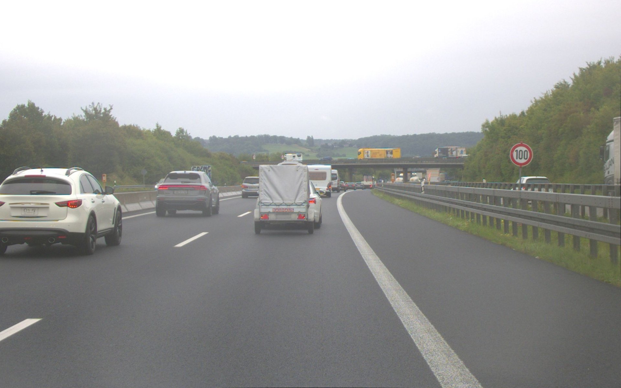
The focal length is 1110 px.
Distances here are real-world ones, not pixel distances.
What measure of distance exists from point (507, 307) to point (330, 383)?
5220mm

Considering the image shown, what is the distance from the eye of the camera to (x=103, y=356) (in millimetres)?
9262

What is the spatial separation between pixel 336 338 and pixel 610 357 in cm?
247

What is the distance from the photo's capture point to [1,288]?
14.6 meters

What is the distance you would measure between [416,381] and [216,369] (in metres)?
1.60

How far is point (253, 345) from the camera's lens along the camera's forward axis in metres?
9.87

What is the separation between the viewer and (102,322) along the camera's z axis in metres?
11.2

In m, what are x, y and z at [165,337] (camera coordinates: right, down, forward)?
(-1.32, 1.36, 10.26)

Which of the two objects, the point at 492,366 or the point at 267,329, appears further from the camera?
the point at 267,329

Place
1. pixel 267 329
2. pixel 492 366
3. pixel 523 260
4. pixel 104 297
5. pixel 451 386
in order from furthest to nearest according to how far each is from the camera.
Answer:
pixel 523 260
pixel 104 297
pixel 267 329
pixel 492 366
pixel 451 386

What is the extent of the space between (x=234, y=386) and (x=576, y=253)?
13443 millimetres

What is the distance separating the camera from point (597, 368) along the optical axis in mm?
8819

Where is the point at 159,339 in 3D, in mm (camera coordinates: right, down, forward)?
(-1374, 1368, 10246)

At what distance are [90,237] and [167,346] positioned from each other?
1058 centimetres

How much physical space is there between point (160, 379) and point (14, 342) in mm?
2295

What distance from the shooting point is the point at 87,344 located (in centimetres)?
986

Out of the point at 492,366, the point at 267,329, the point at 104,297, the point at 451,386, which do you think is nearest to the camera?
the point at 451,386

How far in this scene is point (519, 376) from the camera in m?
8.41

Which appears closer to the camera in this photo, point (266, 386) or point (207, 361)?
point (266, 386)

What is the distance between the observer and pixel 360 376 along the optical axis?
838cm

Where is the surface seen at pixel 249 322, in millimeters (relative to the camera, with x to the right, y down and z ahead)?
(-605, 1345, 11359)

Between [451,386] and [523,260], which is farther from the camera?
[523,260]

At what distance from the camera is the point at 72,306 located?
500 inches
